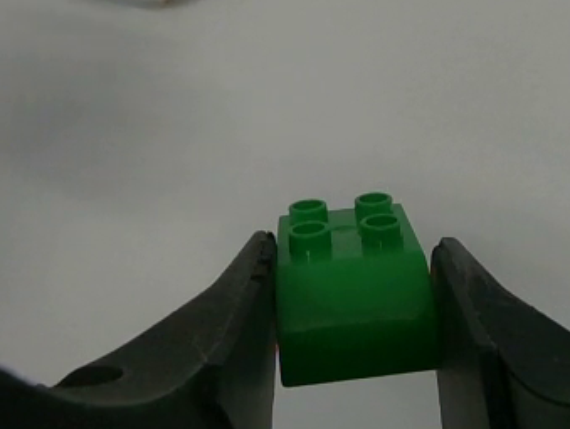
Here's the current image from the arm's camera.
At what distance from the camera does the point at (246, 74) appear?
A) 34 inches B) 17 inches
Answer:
B
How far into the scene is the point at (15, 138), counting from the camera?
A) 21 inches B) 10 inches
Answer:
A
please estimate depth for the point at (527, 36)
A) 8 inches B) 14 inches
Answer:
B
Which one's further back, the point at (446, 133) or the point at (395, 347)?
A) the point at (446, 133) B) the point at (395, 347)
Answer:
A
